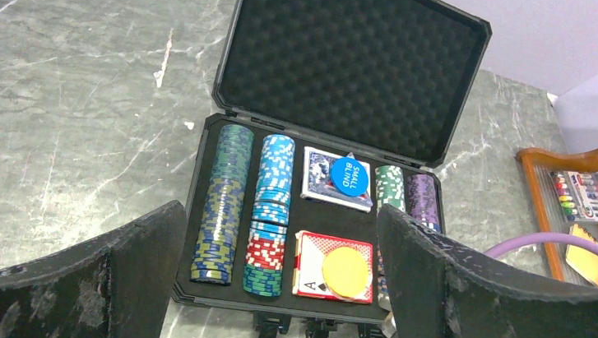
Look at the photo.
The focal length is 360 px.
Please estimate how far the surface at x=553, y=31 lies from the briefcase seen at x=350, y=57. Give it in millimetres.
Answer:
493 millimetres
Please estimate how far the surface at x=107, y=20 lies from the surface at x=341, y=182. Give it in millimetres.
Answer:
376 millimetres
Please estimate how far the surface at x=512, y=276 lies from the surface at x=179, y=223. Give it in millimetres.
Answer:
113 millimetres
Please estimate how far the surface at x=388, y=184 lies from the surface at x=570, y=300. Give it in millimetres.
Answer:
412 millimetres
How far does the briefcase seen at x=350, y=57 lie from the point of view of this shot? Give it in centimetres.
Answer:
45.8 centimetres
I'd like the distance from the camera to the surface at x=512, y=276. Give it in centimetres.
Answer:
7.5 centimetres
